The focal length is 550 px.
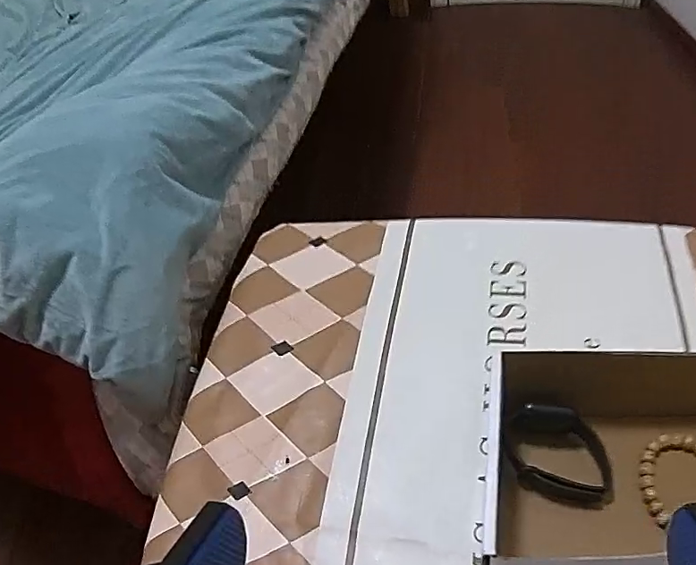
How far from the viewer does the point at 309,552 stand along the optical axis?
0.307 meters

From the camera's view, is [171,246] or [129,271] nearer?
[129,271]

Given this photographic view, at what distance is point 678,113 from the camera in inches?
52.95

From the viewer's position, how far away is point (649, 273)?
40.0cm

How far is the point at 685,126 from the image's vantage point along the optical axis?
1300 mm

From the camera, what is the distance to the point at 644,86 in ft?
4.857

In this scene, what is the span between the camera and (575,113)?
1406 millimetres

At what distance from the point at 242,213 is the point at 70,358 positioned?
0.275 meters

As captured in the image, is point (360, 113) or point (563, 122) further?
point (360, 113)

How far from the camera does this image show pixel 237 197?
0.611m

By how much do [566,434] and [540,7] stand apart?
227.8 cm

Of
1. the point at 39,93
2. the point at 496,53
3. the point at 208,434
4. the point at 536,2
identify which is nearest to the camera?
the point at 208,434

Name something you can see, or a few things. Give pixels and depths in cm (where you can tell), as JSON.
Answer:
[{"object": "black band", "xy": [561, 455]}, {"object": "blue duvet", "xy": [73, 147], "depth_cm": 43.8}, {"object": "wooden bead bracelet", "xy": [695, 468]}]

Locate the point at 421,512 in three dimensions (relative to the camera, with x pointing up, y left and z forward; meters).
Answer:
(-0.140, -0.042, 0.311)

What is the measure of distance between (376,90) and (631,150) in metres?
0.809

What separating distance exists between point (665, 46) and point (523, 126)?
0.890 metres

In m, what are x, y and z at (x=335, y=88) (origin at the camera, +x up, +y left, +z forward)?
(0.646, 0.058, 1.749)

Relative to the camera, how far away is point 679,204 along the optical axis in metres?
1.089
